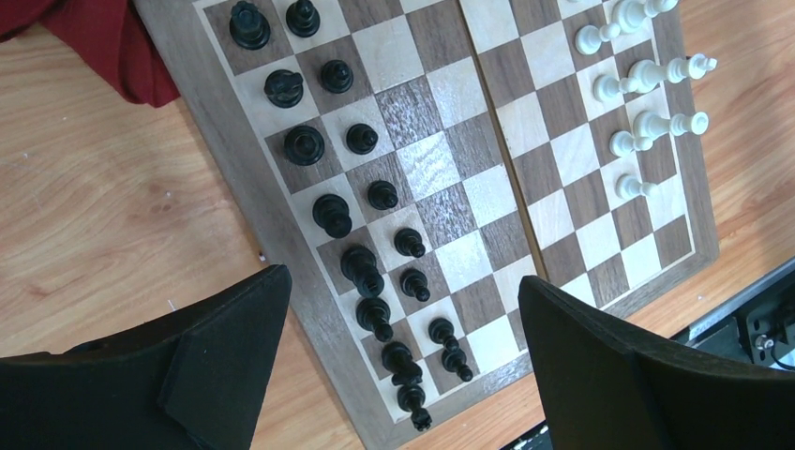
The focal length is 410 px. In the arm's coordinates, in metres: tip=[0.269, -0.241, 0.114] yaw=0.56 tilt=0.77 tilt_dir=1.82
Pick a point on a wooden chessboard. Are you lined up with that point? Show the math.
Wooden chessboard: pixel (471, 91)
Going straight down, the gripper lands at: (365, 243)
Error right in the image ≈ 0.058 m
Error up in the image ≈ 0.083 m
Image right, in the arm's axes = (cos(yaw), sin(yaw)) = (cos(0.56), sin(0.56)) = (0.847, 0.531)
Image up, in the arm's axes = (-sin(yaw), cos(yaw)) = (-0.531, 0.847)
Move = error right × image right + error up × image up = 0.058 × (0.847, 0.531) + 0.083 × (-0.531, 0.847) = (0.005, 0.101) m
Target = tip + move = (0.269, -0.241) + (0.005, 0.101) = (0.274, -0.140) m
Distance to move = √(0.005² + 0.101²) = 0.101 m
Lined up (within 0.02 m)? 0.101 ≥ 0.02, so no
